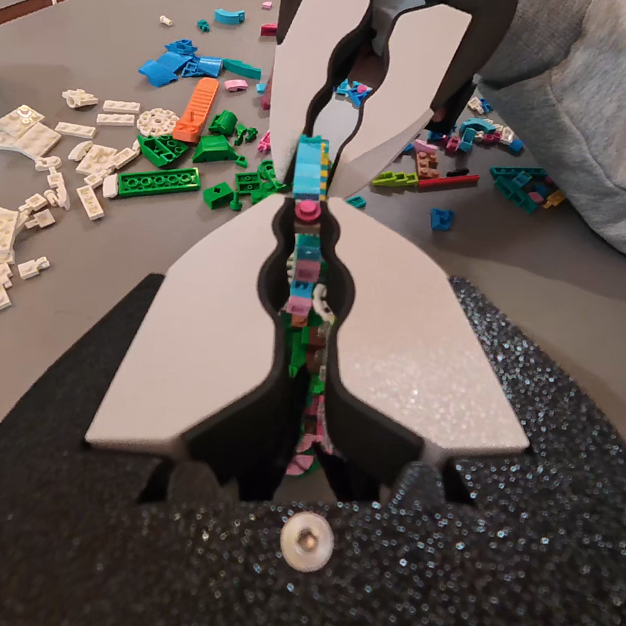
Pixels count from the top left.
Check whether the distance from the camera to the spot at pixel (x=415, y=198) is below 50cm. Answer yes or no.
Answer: yes
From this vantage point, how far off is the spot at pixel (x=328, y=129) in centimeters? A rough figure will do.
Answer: 31
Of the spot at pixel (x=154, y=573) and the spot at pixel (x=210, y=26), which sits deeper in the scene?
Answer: spot at pixel (x=210, y=26)
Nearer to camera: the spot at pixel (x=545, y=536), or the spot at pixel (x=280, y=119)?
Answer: spot at pixel (x=545, y=536)
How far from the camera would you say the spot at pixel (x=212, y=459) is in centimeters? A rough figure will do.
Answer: 7
